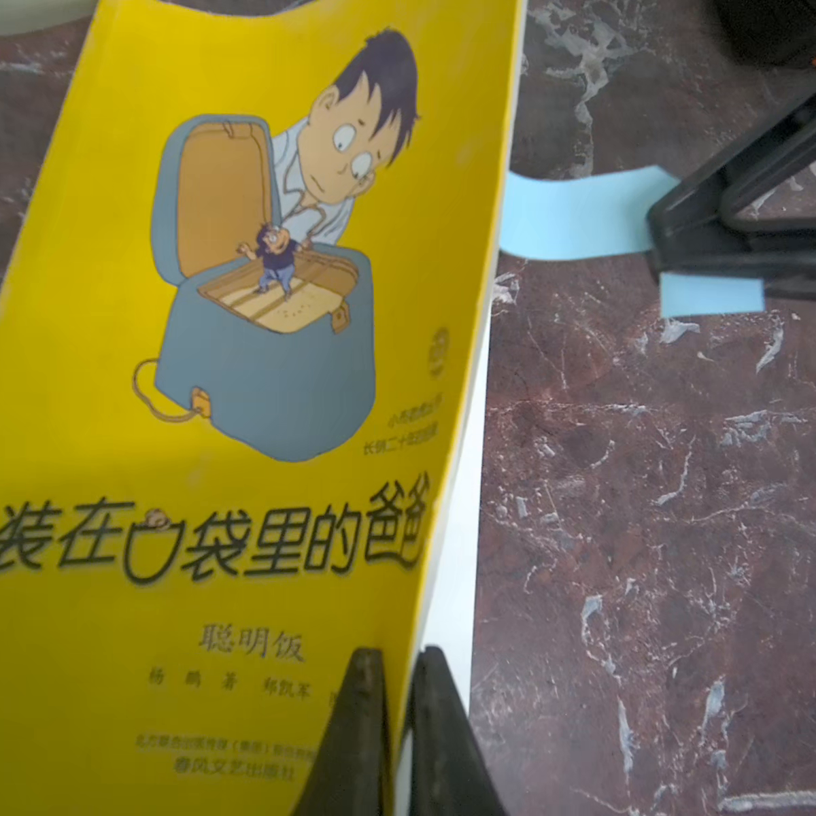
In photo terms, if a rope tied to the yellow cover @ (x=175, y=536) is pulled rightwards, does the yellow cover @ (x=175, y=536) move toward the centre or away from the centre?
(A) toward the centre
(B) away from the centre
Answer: A
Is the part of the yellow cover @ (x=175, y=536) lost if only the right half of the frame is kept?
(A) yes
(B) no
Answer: A
